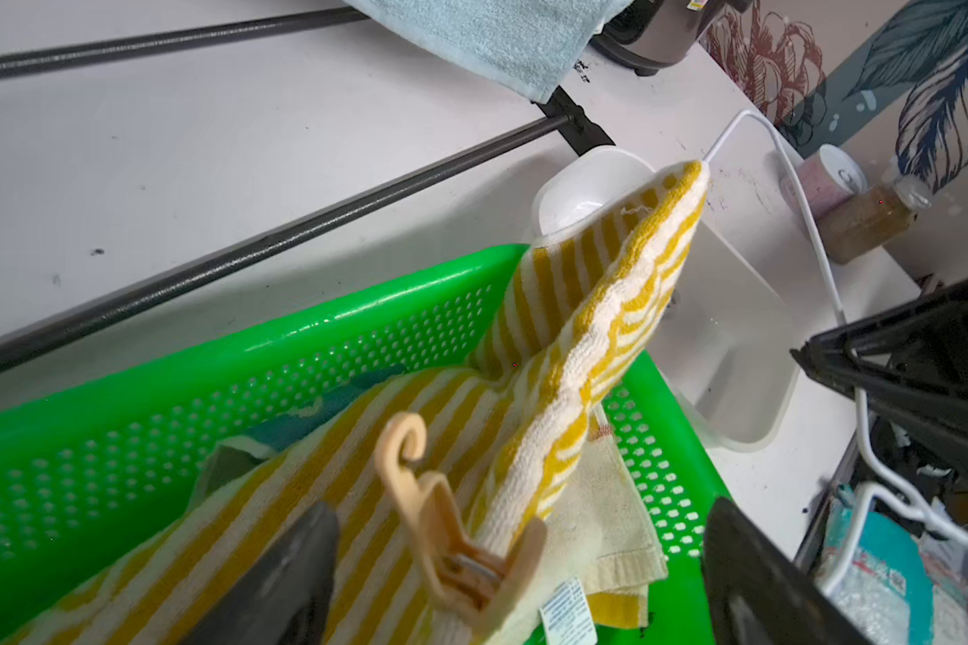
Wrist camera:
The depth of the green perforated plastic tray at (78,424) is 172 millimetres.
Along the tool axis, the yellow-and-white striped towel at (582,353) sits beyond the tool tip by 80 millimetres.
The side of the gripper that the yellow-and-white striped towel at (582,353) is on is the right.
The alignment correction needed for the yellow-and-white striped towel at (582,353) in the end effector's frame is 24 millimetres to the right and 23 millimetres down.
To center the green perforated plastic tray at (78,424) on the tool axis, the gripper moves 165 millimetres to the left and 42 millimetres down.
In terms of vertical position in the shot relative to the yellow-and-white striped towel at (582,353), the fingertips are further down.
